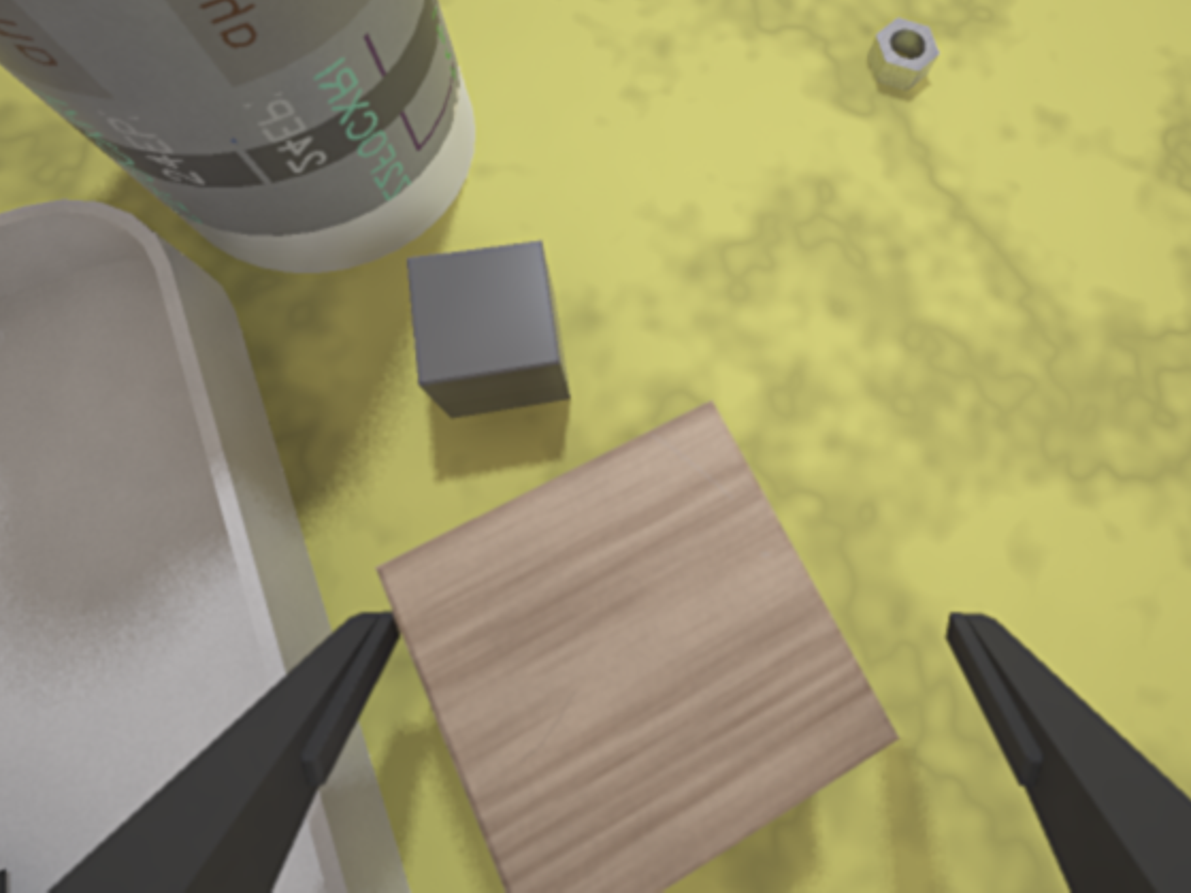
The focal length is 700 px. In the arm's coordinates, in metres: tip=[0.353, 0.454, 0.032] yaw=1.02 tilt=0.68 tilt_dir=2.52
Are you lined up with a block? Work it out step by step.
Block: at (486, 329)
Where the gripper would land if lowered straight down: (661, 616)
Error right in the image ≈ -0.030 m
Error up in the image ≈ 0.045 m
Image right, in the arm's axes = (cos(yaw), sin(yaw)) = (cos(1.02), sin(1.02)) = (0.523, 0.852)
Image up, in the arm's axes = (-sin(yaw), cos(yaw)) = (-0.852, 0.523)
Move = error right * image right + error up * image up = -0.030 * (0.523, 0.852) + 0.045 * (-0.852, 0.523) = (-0.054, -0.002) m
Target = tip + move = (0.353, 0.454) + (-0.054, -0.002) = (0.299, 0.452) m
Distance to move = sqrt((-0.054)^2 + (-0.002)^2) = 0.054 m
Lined up (within 0.02 m)? 0.054 >= 0.02, so no
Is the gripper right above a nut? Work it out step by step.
Nut: at (908, 45)
Where the gripper would land if lowered straight down: (661, 616)
Error right in the image ≈ 0.055 m
Error up in the image ≈ 0.126 m
Image right, in the arm's axes = (cos(yaw), sin(yaw)) = (cos(1.02), sin(1.02)) = (0.523, 0.852)
Image up, in the arm's axes = (-sin(yaw), cos(yaw)) = (-0.852, 0.523)
Move = error right * image right + error up * image up = 0.055 * (0.523, 0.852) + 0.126 * (-0.852, 0.523) = (-0.079, 0.113) m
Target = tip + move = (0.353, 0.454) + (-0.079, 0.113) = (0.274, 0.567) m
Distance to move = sqrt((-0.079)^2 + 0.113^2) = 0.138 m
Lined up (within 0.02 m)? 0.138 >= 0.02, so no
